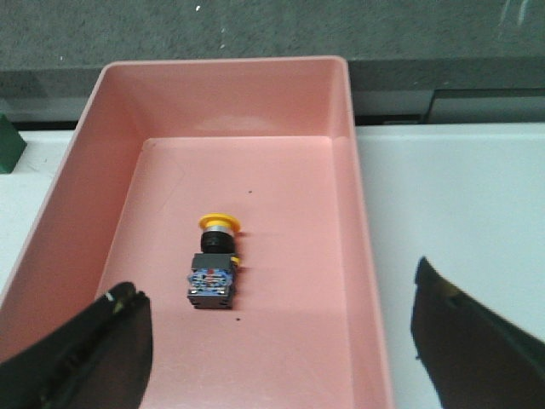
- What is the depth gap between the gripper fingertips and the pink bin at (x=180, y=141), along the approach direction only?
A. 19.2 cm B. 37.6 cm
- B.
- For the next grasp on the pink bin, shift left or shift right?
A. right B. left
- B.
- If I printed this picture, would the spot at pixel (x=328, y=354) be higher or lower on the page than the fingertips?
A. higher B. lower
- B.
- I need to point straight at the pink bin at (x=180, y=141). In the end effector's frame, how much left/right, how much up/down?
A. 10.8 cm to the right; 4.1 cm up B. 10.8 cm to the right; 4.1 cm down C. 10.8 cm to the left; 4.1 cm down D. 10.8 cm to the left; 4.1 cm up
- C.
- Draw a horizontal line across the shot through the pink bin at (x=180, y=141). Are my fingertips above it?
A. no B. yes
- A.
